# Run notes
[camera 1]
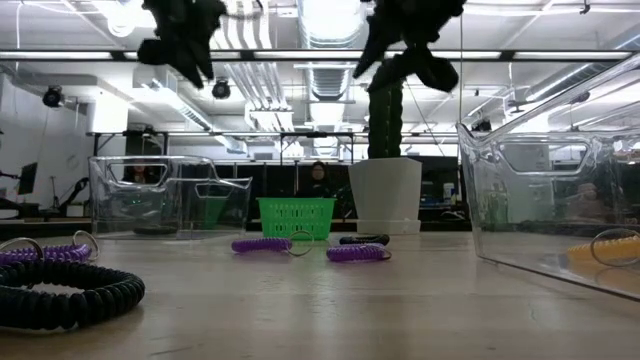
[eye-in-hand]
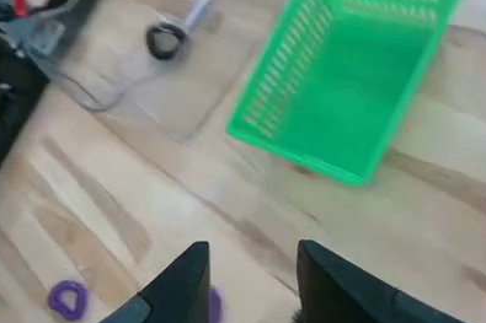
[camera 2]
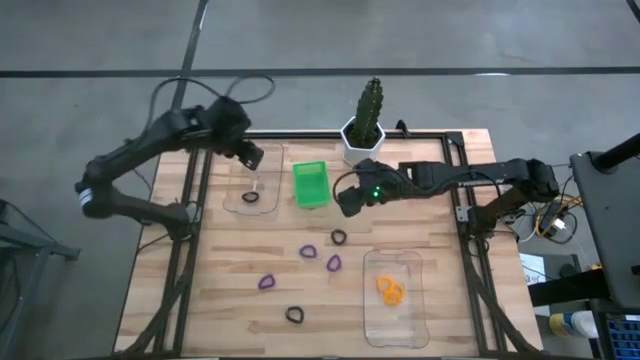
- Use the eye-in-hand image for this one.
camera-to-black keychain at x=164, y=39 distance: 43.3 centimeters
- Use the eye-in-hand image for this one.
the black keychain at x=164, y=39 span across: 4.0 centimeters
